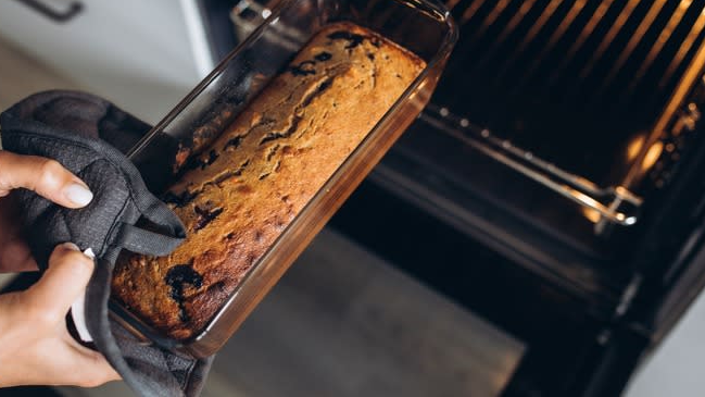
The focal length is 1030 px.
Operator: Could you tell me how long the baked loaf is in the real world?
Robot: 8.4 inches end to end.
